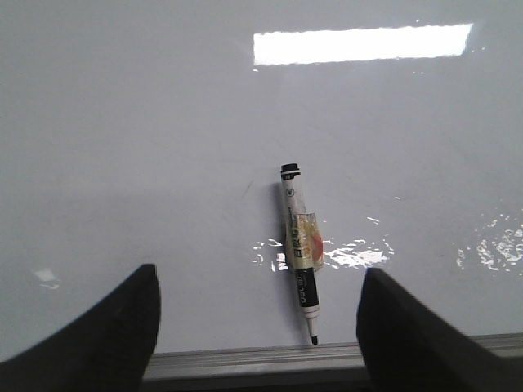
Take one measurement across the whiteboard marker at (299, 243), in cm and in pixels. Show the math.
True span ≈ 13.5 cm
Endpoints: (290, 163), (312, 342)
Span in pixels = √((312 - 290)² + (342 - 163)²) = 180 px
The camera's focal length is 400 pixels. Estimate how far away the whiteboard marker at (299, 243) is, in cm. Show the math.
Distance from the camera = focal length × true span / span in pixels = 400 × 13.5 / 180 = 30.0 cm
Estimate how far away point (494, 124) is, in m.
0.35
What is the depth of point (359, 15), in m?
0.36
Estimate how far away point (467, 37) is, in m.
0.36
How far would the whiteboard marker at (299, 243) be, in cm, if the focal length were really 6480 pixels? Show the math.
Distance from the camera = focal length × true span / span in pixels = 6480 × 13.5 / 180 = 486.0 cm
